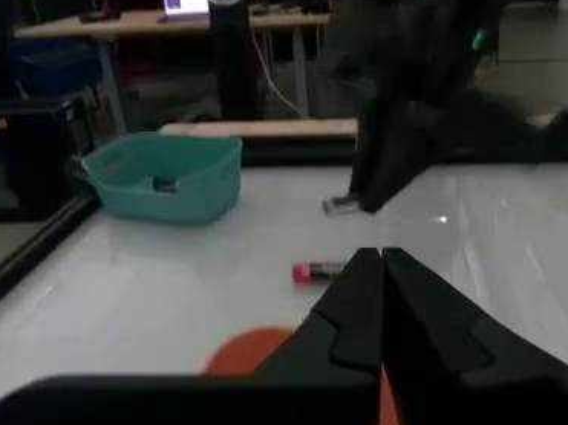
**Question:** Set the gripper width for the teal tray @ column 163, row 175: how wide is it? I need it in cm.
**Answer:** 16 cm

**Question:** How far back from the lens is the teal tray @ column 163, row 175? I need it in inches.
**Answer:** 23 in

